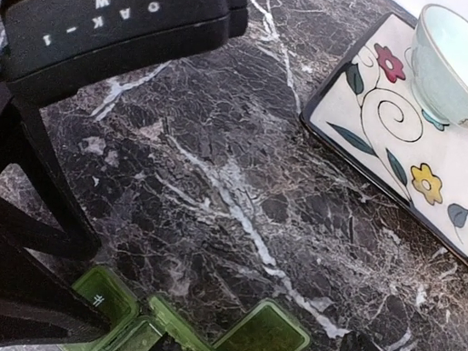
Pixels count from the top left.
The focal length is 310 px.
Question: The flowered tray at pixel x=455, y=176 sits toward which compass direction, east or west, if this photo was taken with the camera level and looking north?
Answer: east

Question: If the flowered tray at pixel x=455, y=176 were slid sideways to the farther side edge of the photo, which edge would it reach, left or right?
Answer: left

